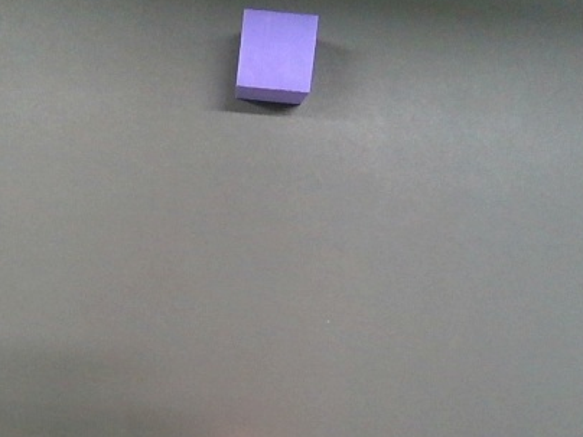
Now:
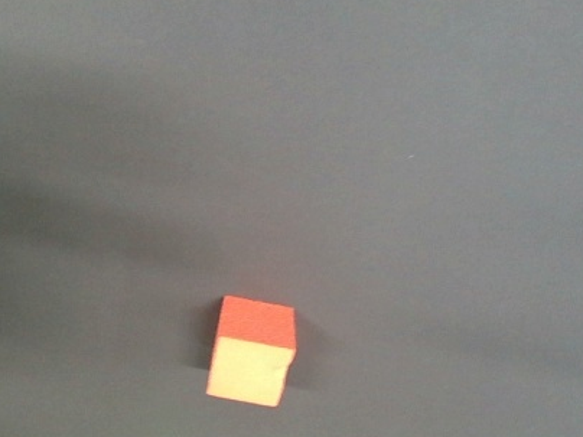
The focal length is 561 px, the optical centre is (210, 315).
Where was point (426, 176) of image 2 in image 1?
[341, 336]
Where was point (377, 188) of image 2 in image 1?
[308, 349]
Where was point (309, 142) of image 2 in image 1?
[251, 324]
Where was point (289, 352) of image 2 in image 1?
out of view
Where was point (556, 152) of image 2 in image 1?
[427, 305]
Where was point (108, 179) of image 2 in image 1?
[109, 371]
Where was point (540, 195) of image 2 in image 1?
[428, 337]
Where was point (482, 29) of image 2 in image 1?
[349, 236]
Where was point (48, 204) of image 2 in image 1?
[64, 396]
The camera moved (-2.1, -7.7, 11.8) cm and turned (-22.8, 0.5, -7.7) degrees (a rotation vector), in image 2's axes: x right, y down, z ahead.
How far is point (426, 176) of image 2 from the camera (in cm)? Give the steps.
In image 1: (341, 336)
Lens distortion: small
With the camera's turn undone = (341, 336) rotated by (22.8, -0.5, 7.7) degrees = (355, 123)
Shift in x = 355 - 426 = -71 px
Pixels from centre = 355 - 210 = 145 px
Depth = (focal length * move right - pixels from centre * move ahead) / shift = (561 * (-2.1) - 145 * 11.8) / (-71) = (-1178.1 - 1711) / (-71) = -2889.1 / (-71) = 40.7 cm
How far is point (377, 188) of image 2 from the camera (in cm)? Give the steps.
In image 1: (308, 349)
Lens distortion: small
With the camera's turn undone = (308, 349) rotated by (22.8, -0.5, 7.7) degrees = (318, 133)
Shift in x = 318 - 377 = -59 px
Pixels from centre = 318 - 210 = 108 px
Depth = (focal length * move right - pixels from centre * move ahead) / shift = (561 * (-2.1) - 108 * 11.8) / (-59) = (-1178.1 - 1274.4) / (-59) = -2452.5 / (-59) = 41.6 cm
